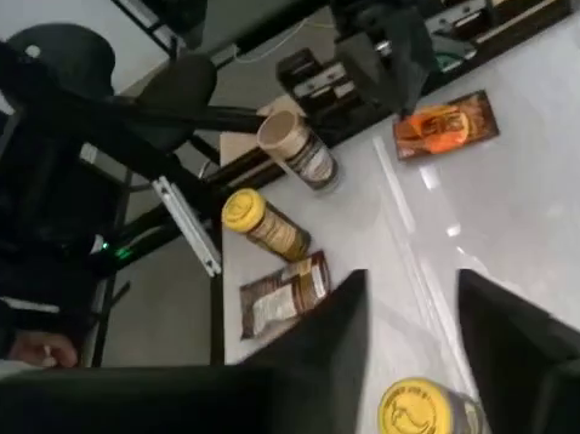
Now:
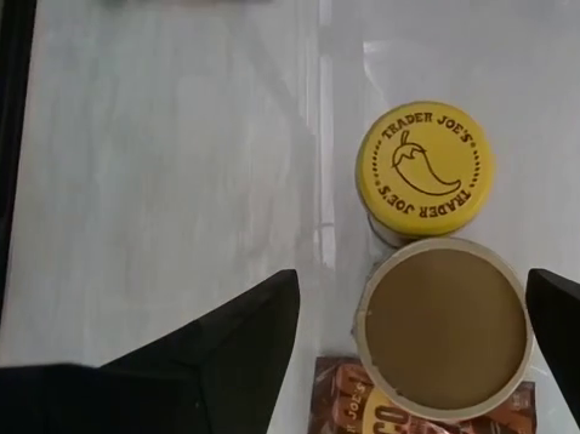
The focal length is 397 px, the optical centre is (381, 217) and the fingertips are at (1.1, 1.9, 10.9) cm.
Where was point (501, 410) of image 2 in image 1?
out of view
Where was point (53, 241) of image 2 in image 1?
out of view
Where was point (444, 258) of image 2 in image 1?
out of view
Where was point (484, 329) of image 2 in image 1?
out of view
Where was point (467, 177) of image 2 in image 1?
[431, 419]
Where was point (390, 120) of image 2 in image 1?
[386, 397]
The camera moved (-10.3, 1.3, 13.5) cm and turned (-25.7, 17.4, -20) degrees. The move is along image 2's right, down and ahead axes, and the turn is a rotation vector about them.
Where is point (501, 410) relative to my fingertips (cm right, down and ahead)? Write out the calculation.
Match in image 1: out of view, so can't triangulate
Estimated depth ≈ 21.7 cm
Right of the camera = (x - centre x) × depth / focal length = (501 - 381) × 21.7 / 397 = 6.6 cm
Down from the camera = (y - centre y) × depth / focal length = (410 - 217) × 21.7 / 397 = 10.5 cm
From the fingertips = (right, down, depth) - fingertips = (6.6, 10.5, 21.7) - (1.1, 1.9, 10.9) = (5.5, 8.6, 10.8) cm
Between the fingers? no
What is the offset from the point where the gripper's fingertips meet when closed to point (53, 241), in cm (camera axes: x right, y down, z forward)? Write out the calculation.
Match in image 1: out of view, so can't triangulate
Estimated depth ≈ 24.5 cm
Right of the camera ≈ -20.5 cm
Down from the camera ≈ 1.5 cm
From the fingertips = (right, down, depth) - fingertips = (-20.5, 1.5, 24.5) - (1.1, 1.9, 10.9) = (-21.6, -0.4, 13.6) cm
Between the fingers? no
